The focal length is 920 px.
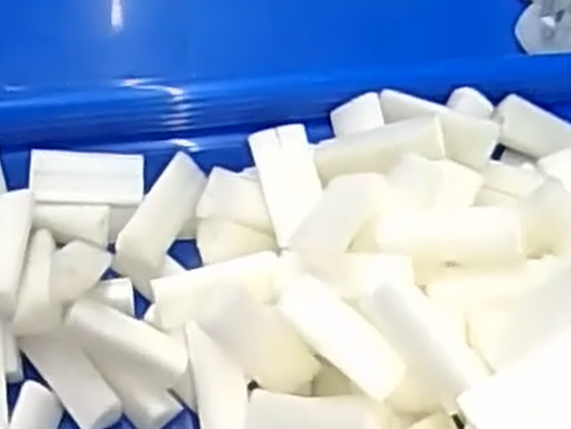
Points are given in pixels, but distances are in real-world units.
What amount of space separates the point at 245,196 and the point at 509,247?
9.4 centimetres

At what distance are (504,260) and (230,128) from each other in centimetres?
12.4

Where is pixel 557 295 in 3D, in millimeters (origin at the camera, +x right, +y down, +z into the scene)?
(81, 24, 294)

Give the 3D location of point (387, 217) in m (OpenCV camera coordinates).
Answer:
(0.034, 0.001, 0.325)

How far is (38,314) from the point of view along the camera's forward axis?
0.313 meters

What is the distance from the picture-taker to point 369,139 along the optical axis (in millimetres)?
349

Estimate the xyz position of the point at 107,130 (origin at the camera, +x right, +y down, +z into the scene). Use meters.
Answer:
(-0.072, -0.034, 0.366)

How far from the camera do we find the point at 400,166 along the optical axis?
0.335 meters

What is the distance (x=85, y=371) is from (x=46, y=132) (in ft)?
0.324

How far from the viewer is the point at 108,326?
31.2 cm

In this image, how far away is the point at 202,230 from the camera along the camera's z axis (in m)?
0.344

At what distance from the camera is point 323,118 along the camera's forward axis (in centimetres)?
38.1

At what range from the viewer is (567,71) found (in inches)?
15.44

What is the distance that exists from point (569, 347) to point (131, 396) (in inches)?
5.67

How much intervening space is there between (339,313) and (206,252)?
60 millimetres

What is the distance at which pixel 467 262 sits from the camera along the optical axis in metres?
0.320

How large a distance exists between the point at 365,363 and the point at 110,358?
0.288ft

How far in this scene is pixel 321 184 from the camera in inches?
13.56
